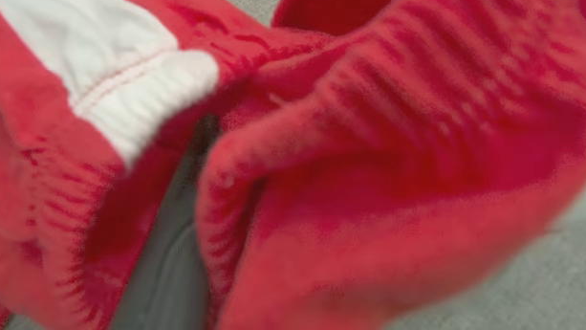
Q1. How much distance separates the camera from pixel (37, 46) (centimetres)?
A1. 8 cm

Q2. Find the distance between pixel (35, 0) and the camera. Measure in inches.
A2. 4 in

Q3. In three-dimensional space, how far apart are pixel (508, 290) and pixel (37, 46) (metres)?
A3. 0.14 m

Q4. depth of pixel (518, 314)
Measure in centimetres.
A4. 15 cm

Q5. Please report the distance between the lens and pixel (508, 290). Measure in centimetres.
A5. 15 cm

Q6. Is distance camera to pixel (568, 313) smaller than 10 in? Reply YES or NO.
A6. YES

